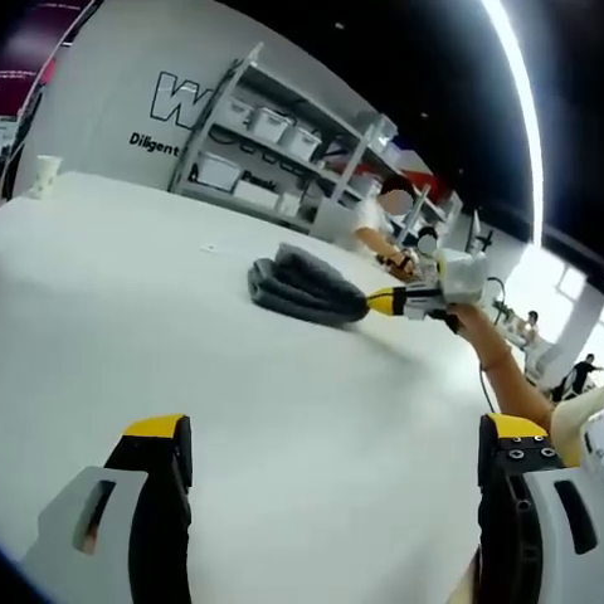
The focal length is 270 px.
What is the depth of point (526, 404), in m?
0.329
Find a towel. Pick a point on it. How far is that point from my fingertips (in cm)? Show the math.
Where the fingertips would meet: pixel (328, 405), depth ≈ 12.4 cm
Towel: pixel (297, 283), depth ≈ 39.1 cm
Ahead = object depth - fingertip depth = 39.1 - 12.4 = 26.7 cm
Right of the fingertips ≈ -5.0 cm
Down from the fingertips ≈ -7.8 cm
Total distance = √(ahead² + right² + down²) = √(26.7² + (-5.0)² + (-7.8)²) = 28.3 cm
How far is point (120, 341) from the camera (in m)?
0.171
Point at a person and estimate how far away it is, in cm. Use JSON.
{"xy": [370, 219], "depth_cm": 158.0}
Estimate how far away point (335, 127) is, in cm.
245.4
